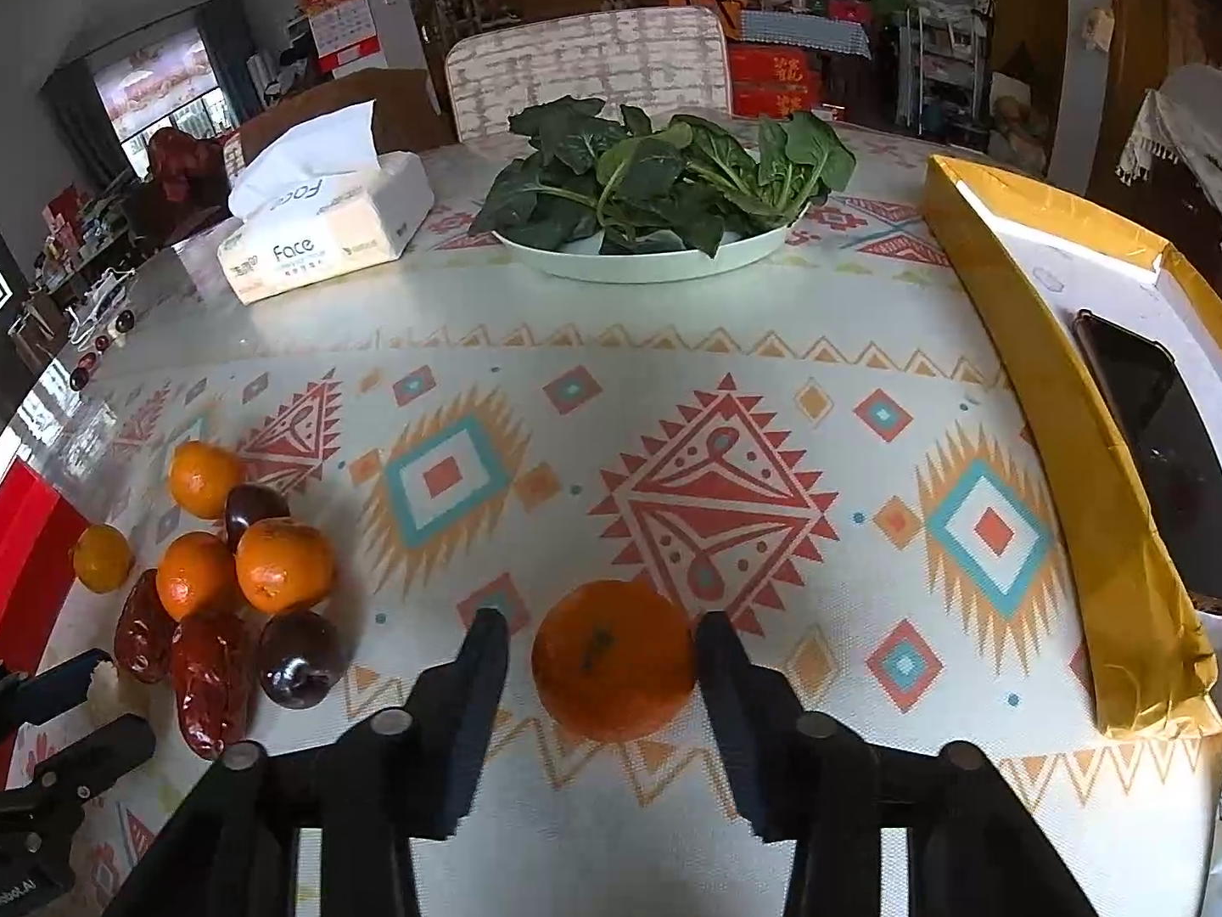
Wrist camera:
Of the tissue box at (330, 226) and the orange at (613, 655), the smaller one in real life is the orange.
Left/right direction to push the dark red date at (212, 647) to the orange at (613, 655): right.
For the orange at (613, 655) to end up where the tissue box at (330, 226) is, the camera-frame move is 16.6 cm to the left, 19.3 cm up and 15.9 cm forward.
Sliding the tissue box at (330, 226) over to the dark red date would move it in the image in this vertical direction: down.
Pushing the dark red date to the tissue box at (330, 226) moves it, in depth from the camera, farther
